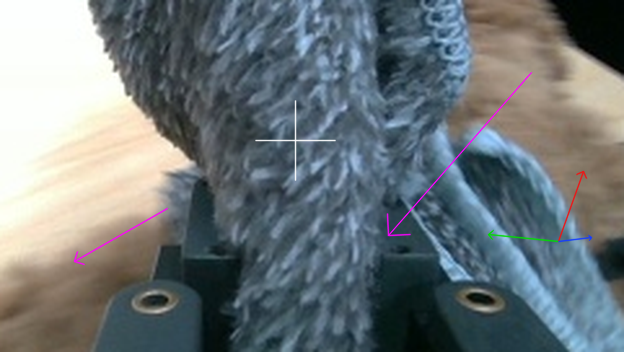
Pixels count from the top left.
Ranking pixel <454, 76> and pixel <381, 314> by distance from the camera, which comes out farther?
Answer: Pixel <454, 76>.
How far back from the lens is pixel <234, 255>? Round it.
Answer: ~3 in.
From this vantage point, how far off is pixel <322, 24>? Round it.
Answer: ~3 in.
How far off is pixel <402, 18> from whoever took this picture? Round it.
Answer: ~4 in.
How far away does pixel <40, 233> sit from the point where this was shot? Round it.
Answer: ~9 in.
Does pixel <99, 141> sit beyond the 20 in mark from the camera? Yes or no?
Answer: No.
